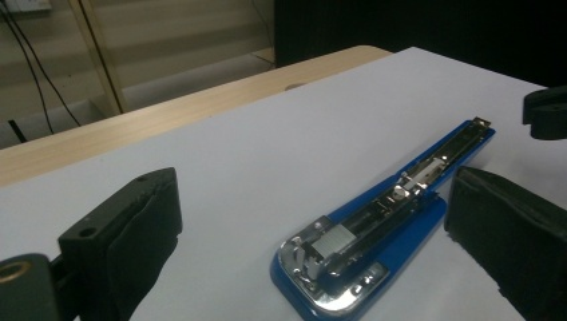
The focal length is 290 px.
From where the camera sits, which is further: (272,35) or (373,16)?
(272,35)

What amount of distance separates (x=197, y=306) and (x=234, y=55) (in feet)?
5.19

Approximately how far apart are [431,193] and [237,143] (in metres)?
0.17

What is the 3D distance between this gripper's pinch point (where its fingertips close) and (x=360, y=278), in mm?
79

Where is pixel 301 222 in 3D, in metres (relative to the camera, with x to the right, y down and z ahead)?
(0.013, 0.044, 0.208)

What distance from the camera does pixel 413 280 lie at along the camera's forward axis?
175mm

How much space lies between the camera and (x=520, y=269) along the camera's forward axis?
68 mm

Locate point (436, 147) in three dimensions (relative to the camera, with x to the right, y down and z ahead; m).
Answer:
(0.118, -0.010, 0.224)

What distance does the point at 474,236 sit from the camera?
0.268 feet

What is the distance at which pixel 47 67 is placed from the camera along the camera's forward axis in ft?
3.44

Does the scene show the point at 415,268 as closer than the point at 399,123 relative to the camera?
Yes

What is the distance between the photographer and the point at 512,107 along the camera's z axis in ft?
1.14

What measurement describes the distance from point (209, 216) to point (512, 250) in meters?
0.18

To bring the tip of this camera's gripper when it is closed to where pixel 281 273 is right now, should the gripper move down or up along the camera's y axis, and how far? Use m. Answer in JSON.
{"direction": "down", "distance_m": 0.057}

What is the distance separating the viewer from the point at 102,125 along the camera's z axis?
332 millimetres

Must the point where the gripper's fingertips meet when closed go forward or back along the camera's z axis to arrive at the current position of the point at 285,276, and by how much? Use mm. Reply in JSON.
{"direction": "forward", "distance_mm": 51}

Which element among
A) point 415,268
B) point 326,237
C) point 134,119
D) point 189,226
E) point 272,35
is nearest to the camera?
point 326,237

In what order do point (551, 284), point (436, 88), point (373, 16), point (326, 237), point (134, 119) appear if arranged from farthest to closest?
point (373, 16), point (436, 88), point (134, 119), point (326, 237), point (551, 284)

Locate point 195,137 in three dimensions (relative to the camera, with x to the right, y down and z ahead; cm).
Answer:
(-8.6, -2.3, 28.2)

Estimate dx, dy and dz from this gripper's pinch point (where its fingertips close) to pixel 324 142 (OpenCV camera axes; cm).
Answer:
(2.9, -2.5, 16.8)

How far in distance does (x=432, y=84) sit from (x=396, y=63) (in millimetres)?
77

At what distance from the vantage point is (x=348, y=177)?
0.804 ft

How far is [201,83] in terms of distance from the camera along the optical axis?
4.989ft

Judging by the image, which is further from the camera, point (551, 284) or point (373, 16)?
point (373, 16)

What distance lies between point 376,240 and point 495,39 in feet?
2.36

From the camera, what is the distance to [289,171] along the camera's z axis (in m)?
0.25

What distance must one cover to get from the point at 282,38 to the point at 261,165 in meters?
1.29
